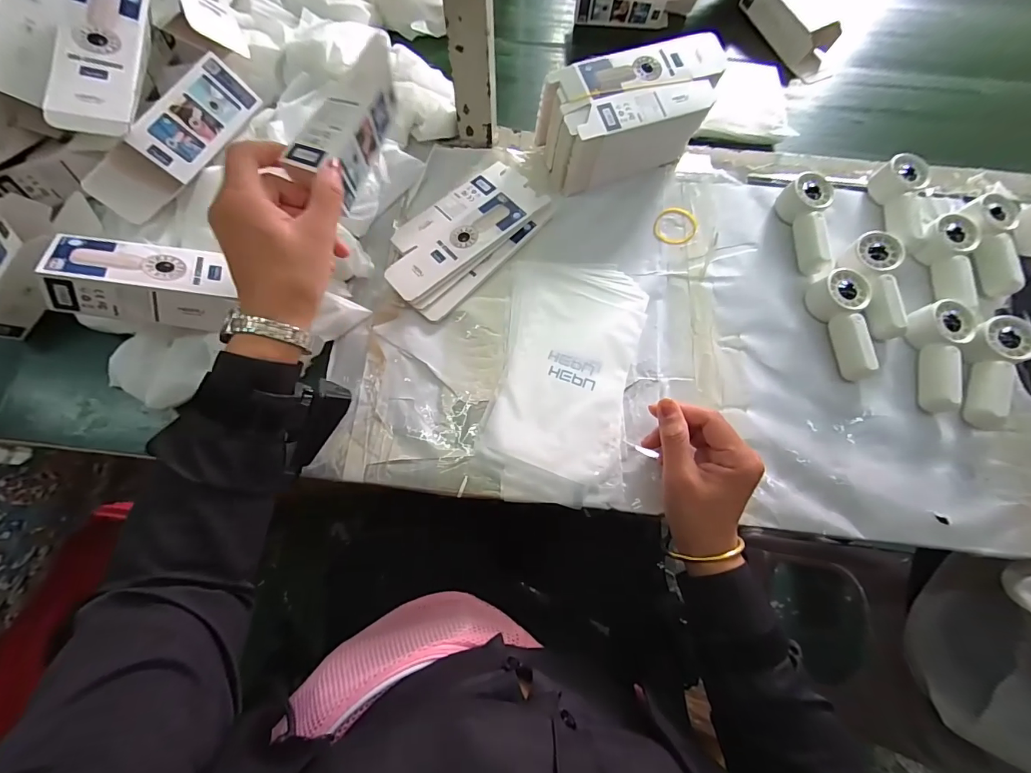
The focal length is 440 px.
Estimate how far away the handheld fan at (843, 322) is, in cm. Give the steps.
Edges: (818, 275), (869, 376)
Physical size ~ 11.4 cm
Apparent size = sqrt((869 - 818)**2 + (376 - 275)**2) = 113 px
Depth = focal length * physical size / apparent size = 440 * 11.4 / 113 = 44.4 cm
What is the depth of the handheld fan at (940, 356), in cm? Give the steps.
Edges: (948, 299), (926, 412)
Physical size ~ 11.4 cm
Apparent size = sqrt((948 - 926)**2 + (412 - 299)**2) = 115 px
Depth = focal length * physical size / apparent size = 440 * 11.4 / 115 = 43.6 cm
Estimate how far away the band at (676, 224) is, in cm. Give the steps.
Edges: (653, 226), (698, 226)
Physical size ~ 5.1 cm
Apparent size = 698 - 653 = 45 px
Depth = focal length * physical size / apparent size = 440 * 5.1 / 45 = 49.9 cm
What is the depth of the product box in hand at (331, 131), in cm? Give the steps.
Edges: (387, 34), (300, 183)
Physical size ~ 14.5 cm
Apparent size = sqrt((387 - 300)**2 + (183 - 34)**2) = 173 px
Depth = focal length * physical size / apparent size = 440 * 14.5 / 173 = 36.9 cm
